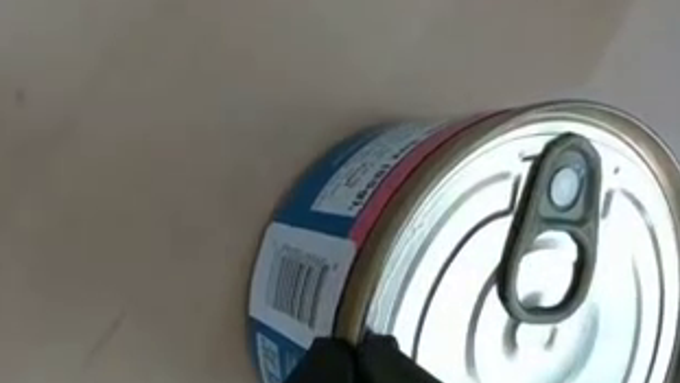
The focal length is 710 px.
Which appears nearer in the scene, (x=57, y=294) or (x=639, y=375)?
(x=57, y=294)

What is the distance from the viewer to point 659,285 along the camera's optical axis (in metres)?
0.140

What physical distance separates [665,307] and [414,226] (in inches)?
2.40

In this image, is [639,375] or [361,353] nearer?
[361,353]

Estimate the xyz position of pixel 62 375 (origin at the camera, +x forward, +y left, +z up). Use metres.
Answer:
(0.111, 0.046, -0.030)

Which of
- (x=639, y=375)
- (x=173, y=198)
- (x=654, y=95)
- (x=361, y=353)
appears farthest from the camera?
(x=654, y=95)

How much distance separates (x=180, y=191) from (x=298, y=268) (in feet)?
0.079

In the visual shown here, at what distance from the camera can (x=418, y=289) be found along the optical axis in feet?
0.370

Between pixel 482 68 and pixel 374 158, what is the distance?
0.145 ft

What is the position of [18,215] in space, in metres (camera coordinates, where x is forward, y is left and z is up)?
(0.105, 0.050, -0.004)

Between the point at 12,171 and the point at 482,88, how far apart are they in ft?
0.320

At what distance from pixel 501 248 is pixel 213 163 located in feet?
0.167

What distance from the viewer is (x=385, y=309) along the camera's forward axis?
0.358ft

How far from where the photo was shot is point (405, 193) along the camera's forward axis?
11.2 centimetres

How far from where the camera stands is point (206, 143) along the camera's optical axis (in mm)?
122

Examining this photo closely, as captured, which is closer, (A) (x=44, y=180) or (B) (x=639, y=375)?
(A) (x=44, y=180)

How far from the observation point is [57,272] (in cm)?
10.9

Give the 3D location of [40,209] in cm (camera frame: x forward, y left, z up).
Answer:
(10.6, 4.7, -0.3)

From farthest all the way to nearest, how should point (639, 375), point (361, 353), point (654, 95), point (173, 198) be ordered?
point (654, 95)
point (639, 375)
point (173, 198)
point (361, 353)

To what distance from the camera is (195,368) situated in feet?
0.407

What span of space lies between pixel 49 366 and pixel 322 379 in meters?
0.051

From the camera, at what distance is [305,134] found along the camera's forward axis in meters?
0.133

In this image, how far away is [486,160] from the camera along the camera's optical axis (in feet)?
0.382
